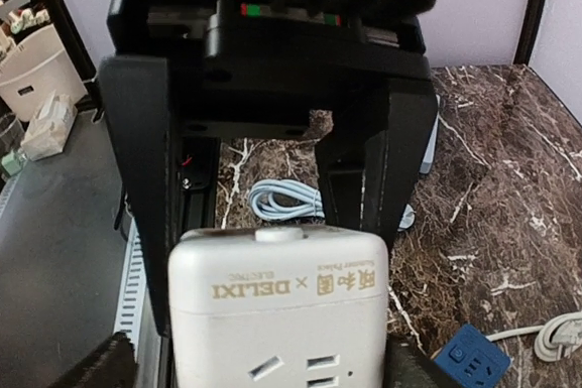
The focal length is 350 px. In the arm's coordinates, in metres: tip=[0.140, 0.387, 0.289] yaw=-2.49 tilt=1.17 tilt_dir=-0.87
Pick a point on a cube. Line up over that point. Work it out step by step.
Cube: at (278, 320)
Spot straight below the gripper: (260, 355)
Offset right in the picture: about 0.007 m
Offset up in the picture: about 0.003 m
Picture right, in the arm's axes = (cos(yaw), sin(yaw)) = (cos(-2.49), sin(-2.49)) = (-0.795, -0.606)
Picture up, in the arm's axes = (-sin(yaw), cos(yaw)) = (0.606, -0.795)
Move = offset right * picture right + offset up * picture up = 0.007 * (-0.795, -0.606) + 0.003 * (0.606, -0.795) = (-0.004, -0.007) m
Goal = tip + move = (0.140, 0.387) + (-0.004, -0.007) = (0.136, 0.380) m
Distance to move = sqrt((-0.004)^2 + (-0.007)^2) = 0.008 m
Lined up to begin with (within 0.02 m)? 0.008 < 0.02, so yes
